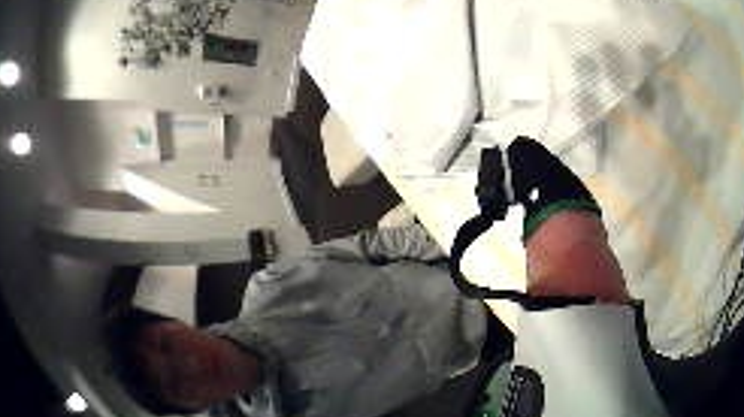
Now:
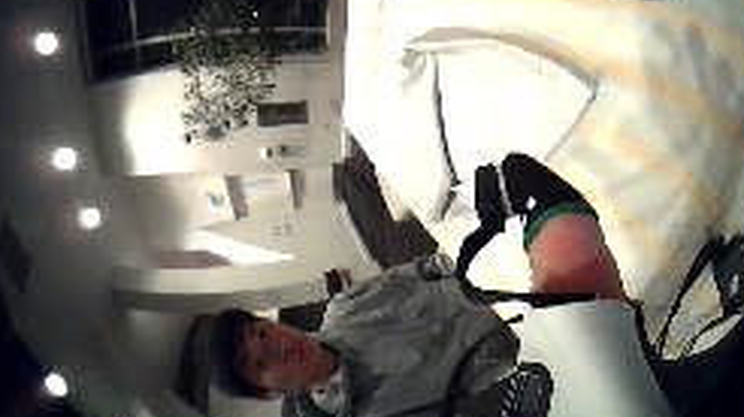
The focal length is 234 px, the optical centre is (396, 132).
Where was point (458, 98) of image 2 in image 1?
[502, 7]
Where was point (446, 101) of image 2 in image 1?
[480, 10]
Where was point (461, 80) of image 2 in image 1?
out of view
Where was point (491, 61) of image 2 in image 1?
out of view
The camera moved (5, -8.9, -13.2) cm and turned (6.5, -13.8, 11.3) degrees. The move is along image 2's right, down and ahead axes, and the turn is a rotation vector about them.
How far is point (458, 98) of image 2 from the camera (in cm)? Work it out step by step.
Same point in image 1: (502, 7)
Lens distortion: too large to triangulate
Estimated depth ~ 34.4 cm
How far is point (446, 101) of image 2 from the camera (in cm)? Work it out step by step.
Same point in image 1: (480, 10)
Lens distortion: too large to triangulate
Estimated depth ~ 36.7 cm
